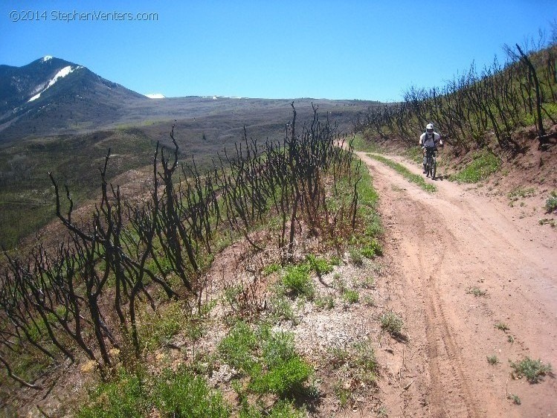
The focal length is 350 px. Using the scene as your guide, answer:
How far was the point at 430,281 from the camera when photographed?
621cm

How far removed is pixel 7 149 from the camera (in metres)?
60.7

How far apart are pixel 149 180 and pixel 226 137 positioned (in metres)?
26.6

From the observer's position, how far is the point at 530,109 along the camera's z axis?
12323 millimetres

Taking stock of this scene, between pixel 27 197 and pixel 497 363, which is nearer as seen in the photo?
pixel 497 363

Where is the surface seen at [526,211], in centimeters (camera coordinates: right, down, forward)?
(591, 6, 837)

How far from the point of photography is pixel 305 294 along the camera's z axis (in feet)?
20.4

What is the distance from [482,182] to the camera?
38.1ft

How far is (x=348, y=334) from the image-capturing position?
5.01 m

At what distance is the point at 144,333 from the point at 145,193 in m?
32.8

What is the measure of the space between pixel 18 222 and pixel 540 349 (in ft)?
152

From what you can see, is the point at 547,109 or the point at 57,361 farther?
the point at 547,109

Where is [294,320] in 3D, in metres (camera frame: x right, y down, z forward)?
(0.25, 1.77, 5.58)

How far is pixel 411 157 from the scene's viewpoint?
2137 centimetres

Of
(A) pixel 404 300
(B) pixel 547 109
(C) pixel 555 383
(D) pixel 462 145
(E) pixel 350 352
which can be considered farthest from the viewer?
(D) pixel 462 145

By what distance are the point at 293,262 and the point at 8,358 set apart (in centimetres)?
931

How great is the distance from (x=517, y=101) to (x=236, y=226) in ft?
40.5

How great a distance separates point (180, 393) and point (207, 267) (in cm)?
571

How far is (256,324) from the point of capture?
5.62 metres

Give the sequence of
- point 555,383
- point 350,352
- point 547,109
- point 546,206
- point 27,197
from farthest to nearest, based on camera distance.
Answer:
1. point 27,197
2. point 547,109
3. point 546,206
4. point 350,352
5. point 555,383

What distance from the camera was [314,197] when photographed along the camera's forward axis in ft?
33.5

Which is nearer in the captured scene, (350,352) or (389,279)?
(350,352)

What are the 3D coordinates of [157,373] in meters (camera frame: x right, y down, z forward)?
(-1.73, 2.34, 5.01)
